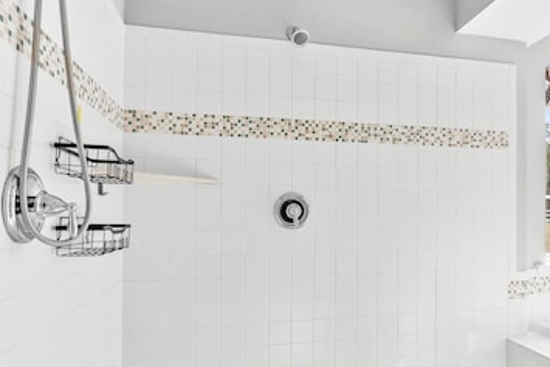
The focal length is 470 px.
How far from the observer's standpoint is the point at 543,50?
9.43 ft

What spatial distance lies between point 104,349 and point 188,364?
47 centimetres

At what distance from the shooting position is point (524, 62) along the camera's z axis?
2.83 metres

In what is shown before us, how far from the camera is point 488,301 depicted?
261 cm

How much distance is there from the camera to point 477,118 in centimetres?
271

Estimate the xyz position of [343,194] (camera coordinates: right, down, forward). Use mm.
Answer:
(385, 64, 2545)

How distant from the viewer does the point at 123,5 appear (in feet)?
8.28

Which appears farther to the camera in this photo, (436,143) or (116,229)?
(436,143)

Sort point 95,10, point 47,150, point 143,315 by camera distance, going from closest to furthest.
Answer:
point 47,150, point 95,10, point 143,315

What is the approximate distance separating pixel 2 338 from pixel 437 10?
264 centimetres

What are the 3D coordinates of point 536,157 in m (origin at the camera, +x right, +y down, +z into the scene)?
(1.69, -0.17, 2.80)

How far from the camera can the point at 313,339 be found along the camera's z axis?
2.47m

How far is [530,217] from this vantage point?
2.76 metres

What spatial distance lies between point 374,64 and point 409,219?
90 centimetres

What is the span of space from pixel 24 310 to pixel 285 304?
1365 millimetres

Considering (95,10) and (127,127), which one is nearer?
(95,10)

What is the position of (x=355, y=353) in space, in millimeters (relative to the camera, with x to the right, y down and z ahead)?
(453, 954, 2488)

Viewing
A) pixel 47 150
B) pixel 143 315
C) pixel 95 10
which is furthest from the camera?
pixel 143 315

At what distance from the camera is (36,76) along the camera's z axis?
133 centimetres

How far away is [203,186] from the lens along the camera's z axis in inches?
97.2

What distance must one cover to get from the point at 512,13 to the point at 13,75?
2.35 meters

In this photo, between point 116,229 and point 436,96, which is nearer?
point 116,229

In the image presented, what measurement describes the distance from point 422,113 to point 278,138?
860 mm
